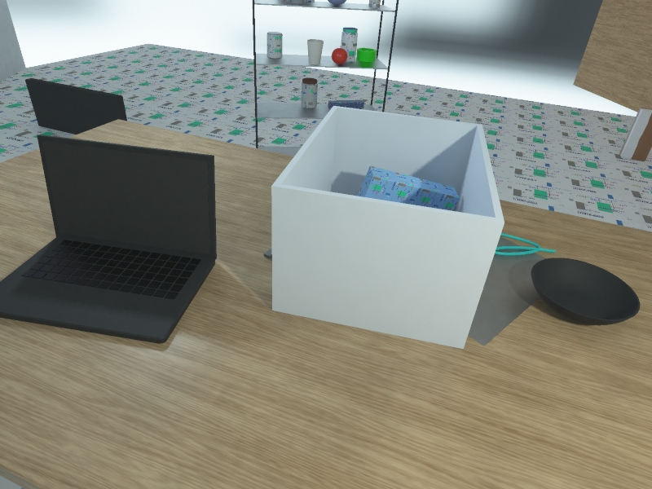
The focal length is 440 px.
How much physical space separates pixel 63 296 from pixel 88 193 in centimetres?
19.2

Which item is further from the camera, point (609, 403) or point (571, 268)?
point (571, 268)

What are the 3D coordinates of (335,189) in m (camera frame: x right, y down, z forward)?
(0.021, -0.125, 1.011)

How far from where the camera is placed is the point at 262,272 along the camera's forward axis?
0.794 metres

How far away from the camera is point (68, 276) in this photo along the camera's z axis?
2.403 feet

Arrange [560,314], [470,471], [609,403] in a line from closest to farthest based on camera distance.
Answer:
[470,471] < [609,403] < [560,314]

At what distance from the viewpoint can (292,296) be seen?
687 millimetres

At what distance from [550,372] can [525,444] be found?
142mm

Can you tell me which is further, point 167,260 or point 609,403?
point 167,260

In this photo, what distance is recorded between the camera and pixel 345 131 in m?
0.934

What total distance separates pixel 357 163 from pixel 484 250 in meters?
0.455

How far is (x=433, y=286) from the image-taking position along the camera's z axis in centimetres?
62.0

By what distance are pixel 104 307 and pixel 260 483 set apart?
0.369 meters

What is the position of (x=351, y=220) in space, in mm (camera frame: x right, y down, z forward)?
(34, -32, 593)

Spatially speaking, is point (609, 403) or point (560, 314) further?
point (560, 314)

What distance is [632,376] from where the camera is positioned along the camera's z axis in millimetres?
643

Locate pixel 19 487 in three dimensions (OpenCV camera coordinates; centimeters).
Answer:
(-77.1, 61.3, 112.0)

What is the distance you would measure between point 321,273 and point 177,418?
26.7 centimetres

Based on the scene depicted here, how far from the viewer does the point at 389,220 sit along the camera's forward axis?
0.580 m

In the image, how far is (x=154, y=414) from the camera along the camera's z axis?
1.784ft

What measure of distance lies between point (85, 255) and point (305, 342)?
43.2 cm

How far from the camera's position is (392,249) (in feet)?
1.977

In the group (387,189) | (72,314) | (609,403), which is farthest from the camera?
(387,189)
